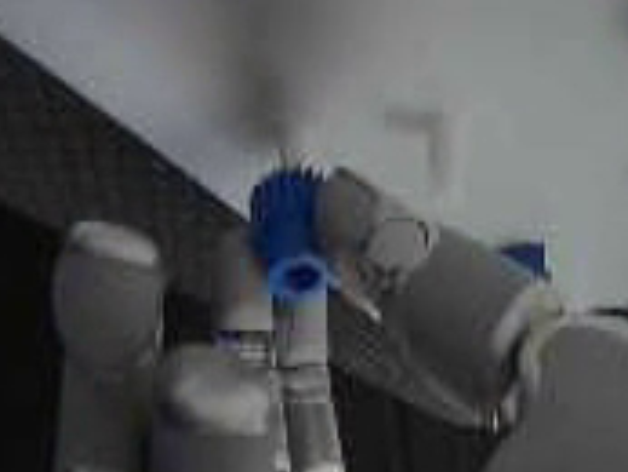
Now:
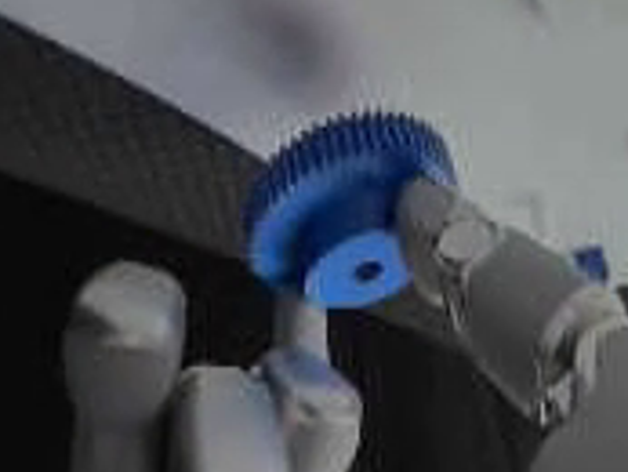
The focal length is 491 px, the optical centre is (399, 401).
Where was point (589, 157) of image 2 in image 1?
[549, 47]
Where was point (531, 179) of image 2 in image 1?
[434, 80]
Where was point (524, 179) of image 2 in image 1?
[420, 77]
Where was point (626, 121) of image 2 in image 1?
out of view
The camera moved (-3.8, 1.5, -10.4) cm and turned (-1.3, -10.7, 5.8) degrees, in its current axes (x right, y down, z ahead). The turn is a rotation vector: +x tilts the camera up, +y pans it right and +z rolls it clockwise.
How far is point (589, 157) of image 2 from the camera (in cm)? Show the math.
Match in image 1: (549, 47)
Lens distortion: too large to triangulate
Estimated depth ~ 19.0 cm
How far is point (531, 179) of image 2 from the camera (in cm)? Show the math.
Match in image 1: (434, 80)
Lens distortion: too large to triangulate
Estimated depth ~ 20.6 cm
